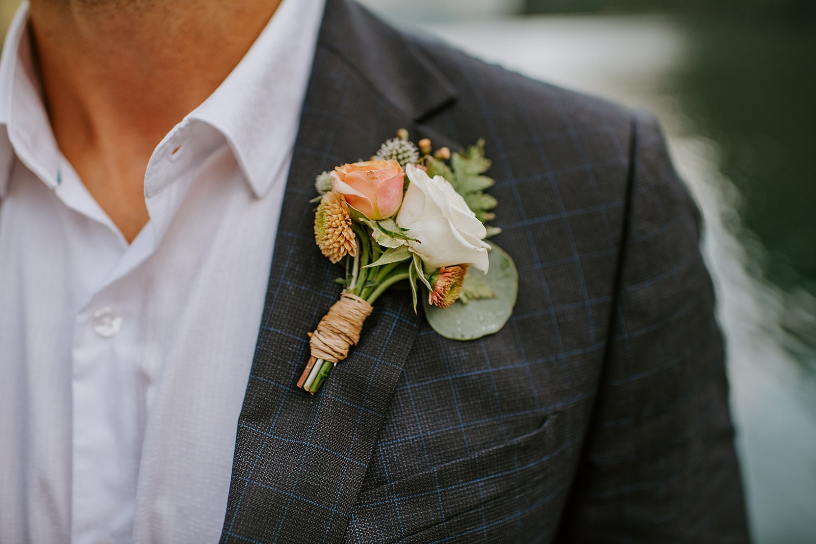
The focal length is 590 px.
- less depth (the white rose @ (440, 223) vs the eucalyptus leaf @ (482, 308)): The white rose
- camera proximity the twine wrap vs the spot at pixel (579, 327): The twine wrap
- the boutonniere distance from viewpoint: 232 mm
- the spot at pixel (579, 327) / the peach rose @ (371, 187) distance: 132 mm
